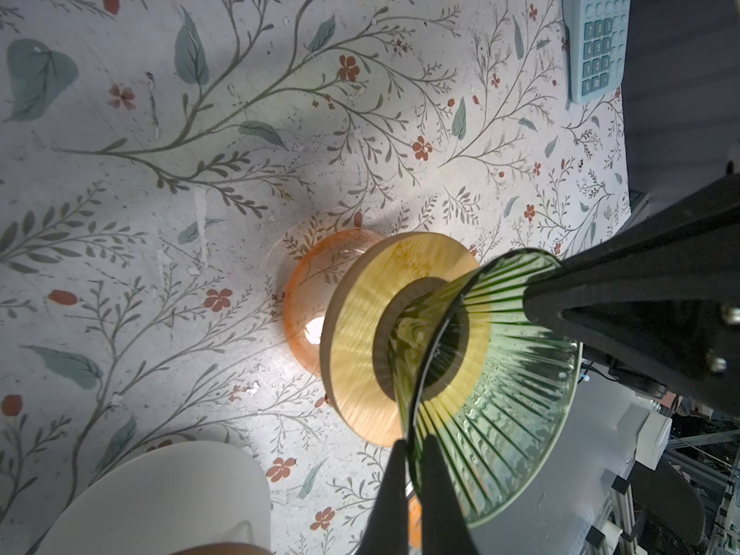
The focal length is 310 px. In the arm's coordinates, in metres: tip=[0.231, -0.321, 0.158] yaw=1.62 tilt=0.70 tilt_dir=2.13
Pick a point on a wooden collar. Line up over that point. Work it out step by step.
Wooden collar: at (354, 346)
Where the gripper would land: (344, 393)
Error right in the image ≈ 0.005 m
Error up in the image ≈ 0.019 m
Image right, in the arm's axes = (cos(yaw), sin(yaw)) = (cos(1.62), sin(1.62)) = (-0.049, 0.999)
Image up, in the arm's axes = (-sin(yaw), cos(yaw)) = (-0.999, -0.049)
Move = error right × image right + error up × image up = 0.005 × (-0.049, 0.999) + 0.019 × (-0.999, -0.049) = (-0.019, 0.004) m
New position = tip + move = (0.231, -0.321) + (-0.019, 0.004) = (0.212, -0.317) m
Distance to move = √((-0.019)² + 0.004²) = 0.019 m
Lined up before the move (within 0.02 m)? 0.019 < 0.02, so yes
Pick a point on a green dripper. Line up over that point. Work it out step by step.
Green dripper: at (489, 384)
Where the gripper would land: (344, 393)
Error right in the image ≈ 0.070 m
Error up in the image ≈ -0.009 m (measured in the arm's xy plane; from this camera angle, the point appears above the landing spot)
Image right, in the arm's axes = (cos(yaw), sin(yaw)) = (cos(1.62), sin(1.62)) = (-0.049, 0.999)
Image up, in the arm's axes = (-sin(yaw), cos(yaw)) = (-0.999, -0.049)
Move = error right × image right + error up × image up = 0.070 × (-0.049, 0.999) + (-0.009) × (-0.999, -0.049) = (0.006, 0.070) m
New position = tip + move = (0.231, -0.321) + (0.006, 0.070) = (0.237, -0.251) m
Distance to move = √(0.006² + 0.070²) = 0.070 m
Lined up before the move (within 0.02 m)? 0.070 ≥ 0.02, so no
